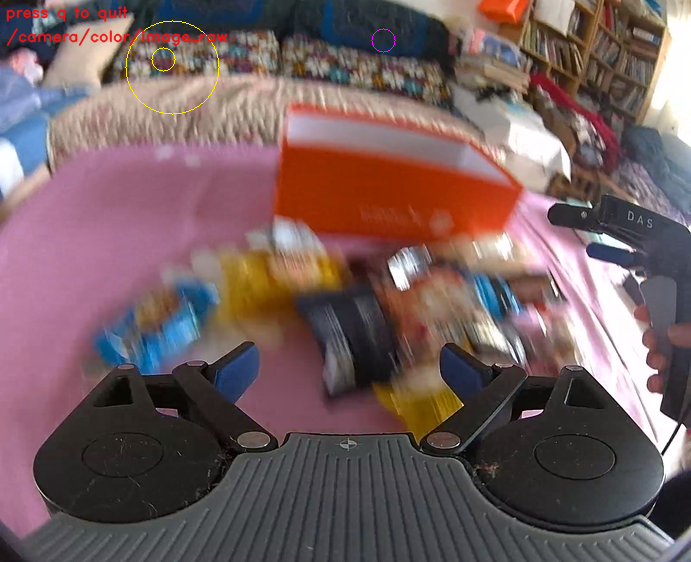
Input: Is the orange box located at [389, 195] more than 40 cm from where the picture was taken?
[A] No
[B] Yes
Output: [A]
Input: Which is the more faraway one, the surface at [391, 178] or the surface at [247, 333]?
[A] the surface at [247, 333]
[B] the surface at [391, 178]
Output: [B]
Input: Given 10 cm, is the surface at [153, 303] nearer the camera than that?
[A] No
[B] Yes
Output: [A]
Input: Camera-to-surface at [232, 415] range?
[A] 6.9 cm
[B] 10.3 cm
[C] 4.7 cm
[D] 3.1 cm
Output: [A]
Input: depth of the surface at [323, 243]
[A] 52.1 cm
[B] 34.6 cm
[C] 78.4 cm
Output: [B]
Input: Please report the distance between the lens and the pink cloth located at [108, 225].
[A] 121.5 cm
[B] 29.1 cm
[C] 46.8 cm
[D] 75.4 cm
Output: [B]
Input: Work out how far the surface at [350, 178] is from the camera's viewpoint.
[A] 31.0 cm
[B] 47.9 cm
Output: [A]
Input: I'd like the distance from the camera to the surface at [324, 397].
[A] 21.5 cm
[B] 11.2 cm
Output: [A]
